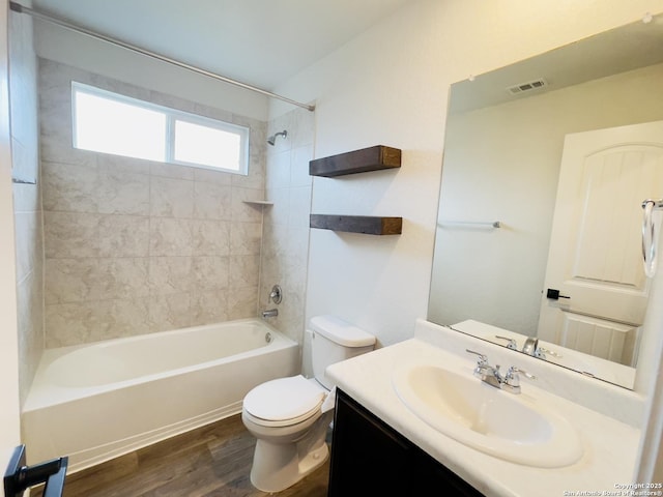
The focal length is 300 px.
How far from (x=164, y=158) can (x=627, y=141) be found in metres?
2.74

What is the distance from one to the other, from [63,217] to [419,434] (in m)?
2.48

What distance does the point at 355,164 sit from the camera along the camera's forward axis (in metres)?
1.64

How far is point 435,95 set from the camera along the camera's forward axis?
1.42m

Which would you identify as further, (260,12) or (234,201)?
(234,201)

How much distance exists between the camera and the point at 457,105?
1362 millimetres

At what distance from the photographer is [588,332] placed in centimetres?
104

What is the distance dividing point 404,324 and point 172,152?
7.31ft

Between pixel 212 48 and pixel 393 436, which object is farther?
pixel 212 48

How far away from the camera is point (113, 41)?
60.6 inches

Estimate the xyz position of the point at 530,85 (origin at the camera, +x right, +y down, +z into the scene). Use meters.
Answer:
(0.79, -0.64, 1.17)

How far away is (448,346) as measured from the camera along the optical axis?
135 cm

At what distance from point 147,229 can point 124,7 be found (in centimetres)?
140

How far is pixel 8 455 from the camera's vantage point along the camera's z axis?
0.46 meters

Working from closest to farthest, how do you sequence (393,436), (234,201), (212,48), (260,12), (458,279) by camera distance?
(393,436), (458,279), (260,12), (212,48), (234,201)

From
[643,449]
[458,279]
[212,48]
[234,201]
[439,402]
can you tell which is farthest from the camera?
[234,201]

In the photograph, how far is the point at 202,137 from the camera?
8.45 ft

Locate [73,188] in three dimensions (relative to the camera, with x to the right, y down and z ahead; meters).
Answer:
(-1.76, -0.41, 2.02)

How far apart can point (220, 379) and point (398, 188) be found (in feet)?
5.61

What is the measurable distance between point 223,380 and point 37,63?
7.63ft

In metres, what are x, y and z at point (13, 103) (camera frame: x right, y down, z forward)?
(-1.38, -0.63, 1.29)

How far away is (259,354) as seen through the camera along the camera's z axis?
2.18 m
